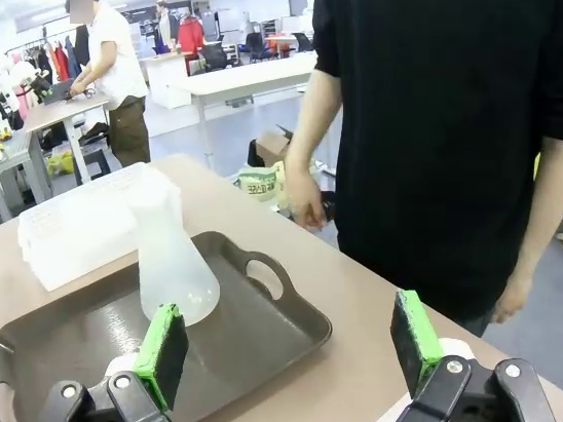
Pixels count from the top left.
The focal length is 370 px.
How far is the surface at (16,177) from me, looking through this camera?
Approx. 233.4 centimetres.
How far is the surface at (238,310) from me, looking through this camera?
Approx. 45.3 centimetres.
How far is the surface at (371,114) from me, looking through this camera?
Approx. 46.9 centimetres.
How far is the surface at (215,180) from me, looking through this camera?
Approx. 80.2 centimetres.
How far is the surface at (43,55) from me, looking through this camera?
Approx. 289.9 centimetres.
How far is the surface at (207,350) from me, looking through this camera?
Approx. 40.2 centimetres.
